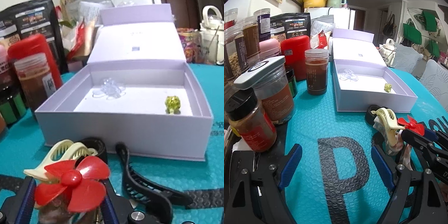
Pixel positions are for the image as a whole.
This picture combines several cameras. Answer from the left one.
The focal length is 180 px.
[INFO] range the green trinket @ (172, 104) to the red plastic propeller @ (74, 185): 22 cm
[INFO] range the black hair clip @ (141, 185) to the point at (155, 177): 4 cm
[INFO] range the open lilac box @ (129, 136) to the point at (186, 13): 404 cm
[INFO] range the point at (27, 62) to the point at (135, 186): 25 cm
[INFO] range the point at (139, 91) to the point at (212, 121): 21 cm
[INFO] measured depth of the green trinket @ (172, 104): 27 cm
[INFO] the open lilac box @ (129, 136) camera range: 21 cm
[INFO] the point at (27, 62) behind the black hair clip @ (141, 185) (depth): 12 cm
